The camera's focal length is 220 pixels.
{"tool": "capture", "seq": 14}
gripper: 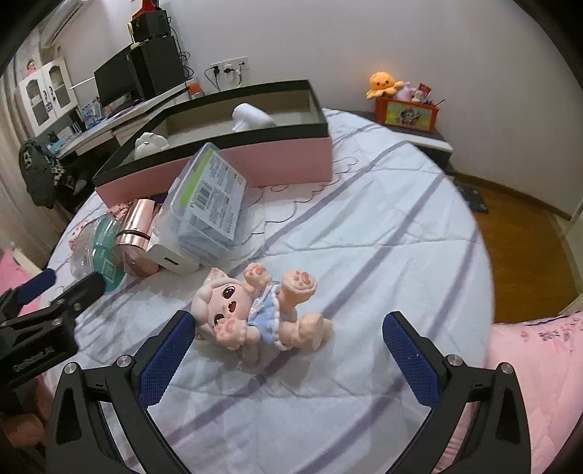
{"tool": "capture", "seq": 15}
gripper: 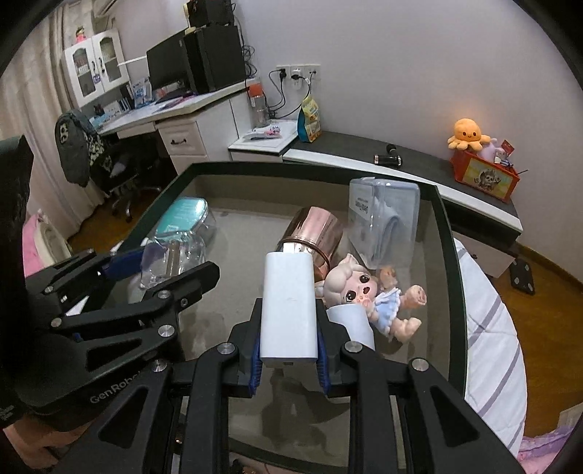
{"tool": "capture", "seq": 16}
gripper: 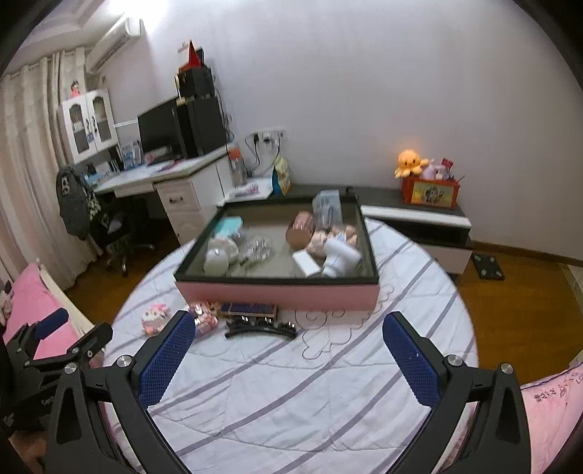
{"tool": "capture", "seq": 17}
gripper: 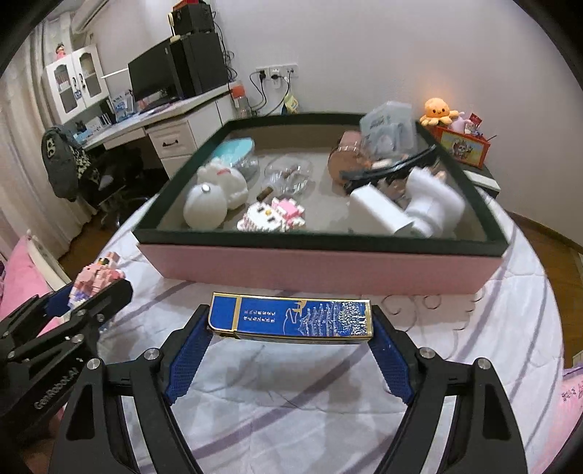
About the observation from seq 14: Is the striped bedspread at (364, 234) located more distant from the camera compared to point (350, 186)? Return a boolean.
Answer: False
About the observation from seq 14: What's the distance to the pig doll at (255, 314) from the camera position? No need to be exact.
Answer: Approximately 10cm.
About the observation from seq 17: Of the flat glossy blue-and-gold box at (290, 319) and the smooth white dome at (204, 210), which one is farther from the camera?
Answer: The smooth white dome.
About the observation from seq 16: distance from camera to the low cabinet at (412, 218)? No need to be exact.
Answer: Approximately 101cm.
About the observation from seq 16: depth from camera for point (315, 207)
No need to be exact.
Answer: Approximately 42cm.
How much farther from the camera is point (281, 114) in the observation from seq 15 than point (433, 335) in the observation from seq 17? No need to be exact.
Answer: 103cm.
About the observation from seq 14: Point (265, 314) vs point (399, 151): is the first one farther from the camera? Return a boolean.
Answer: False
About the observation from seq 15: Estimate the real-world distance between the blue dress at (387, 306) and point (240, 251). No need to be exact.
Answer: Approximately 15cm.
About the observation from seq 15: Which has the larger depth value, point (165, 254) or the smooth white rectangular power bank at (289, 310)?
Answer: Point (165, 254).
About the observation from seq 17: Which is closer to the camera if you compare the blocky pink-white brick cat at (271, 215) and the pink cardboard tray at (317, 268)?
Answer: The pink cardboard tray.
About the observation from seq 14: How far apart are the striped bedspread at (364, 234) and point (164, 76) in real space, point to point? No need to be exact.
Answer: Approximately 142cm.
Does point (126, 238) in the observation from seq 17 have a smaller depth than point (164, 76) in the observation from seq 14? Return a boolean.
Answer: True
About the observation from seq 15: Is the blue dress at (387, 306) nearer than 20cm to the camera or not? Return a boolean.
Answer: True
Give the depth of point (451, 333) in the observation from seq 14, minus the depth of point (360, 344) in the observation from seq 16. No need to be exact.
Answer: -13cm.
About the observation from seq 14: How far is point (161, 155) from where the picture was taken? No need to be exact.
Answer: Approximately 18cm.
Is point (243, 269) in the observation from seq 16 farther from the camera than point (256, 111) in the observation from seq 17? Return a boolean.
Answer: False
